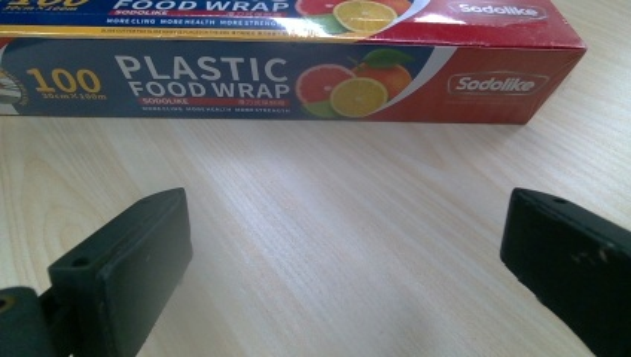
Do you think the spot at pixel <604, 327> or the spot at pixel <460, 262> is closer to the camera?
spot at pixel <604, 327>

Let me know the depth of the spot at pixel <200, 42>. [meters] Leave out the unit.
0.148

What distance is the spot at pixel <453, 293> from the camera at? [meters] Leave out the unit.
0.135

How far is the spot at pixel <549, 84> from where the picture was taken? [meters] Leave out the unit.
0.167

Order the spot at pixel <128, 314> and the spot at pixel <121, 42> by distance to the camera: which is closest?
spot at pixel <128, 314>

what is distance between the spot at pixel <604, 327> and the spot at pixel <453, 293>
[meters] Leave out the unit.
0.073

distance the spot at pixel <128, 314> and the spot at pixel <200, 42>
[meters] Leave out the unit.
0.126

How far is it from the spot at pixel <549, 84> over to the spot at pixel <460, 262>? [meters] Leave out the unit.
0.107

